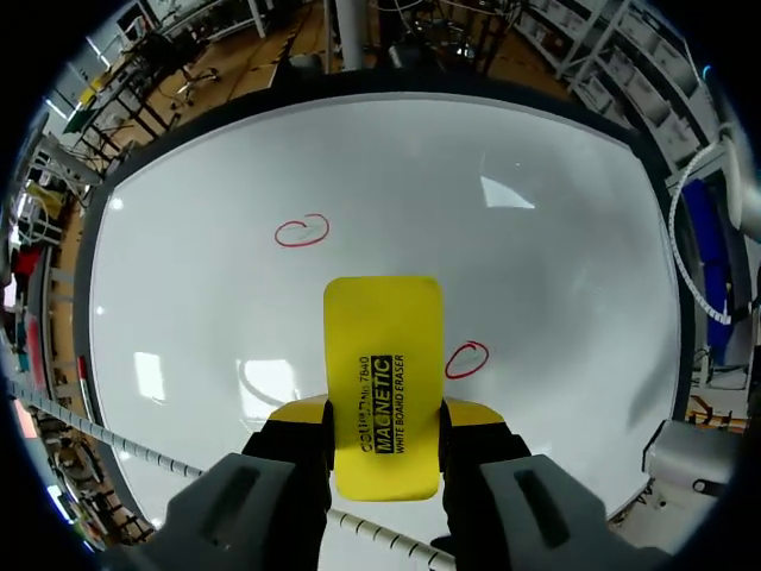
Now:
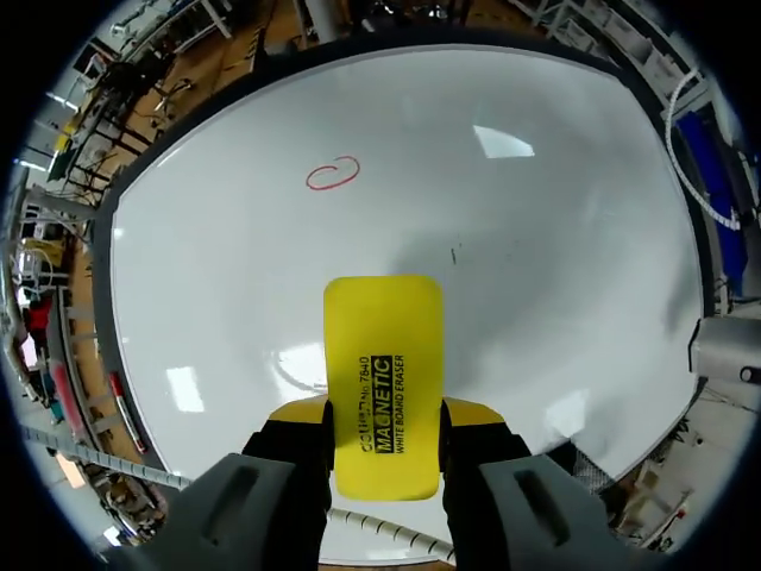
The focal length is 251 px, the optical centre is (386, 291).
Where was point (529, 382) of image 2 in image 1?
hidden
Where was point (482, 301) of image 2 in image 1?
hidden
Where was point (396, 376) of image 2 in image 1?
moved
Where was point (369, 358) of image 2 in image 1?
moved
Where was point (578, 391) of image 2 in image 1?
hidden
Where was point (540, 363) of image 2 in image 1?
hidden
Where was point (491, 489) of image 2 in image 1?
on the gripper
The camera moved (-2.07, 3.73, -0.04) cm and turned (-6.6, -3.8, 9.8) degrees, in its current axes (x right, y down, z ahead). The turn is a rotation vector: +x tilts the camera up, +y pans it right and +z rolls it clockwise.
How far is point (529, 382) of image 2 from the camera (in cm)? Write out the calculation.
In image 1: hidden, so can't triangulate
Estimated depth ≈ 16.6 cm
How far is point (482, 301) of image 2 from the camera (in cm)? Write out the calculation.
In image 1: hidden, so can't triangulate
Estimated depth ≈ 16.9 cm
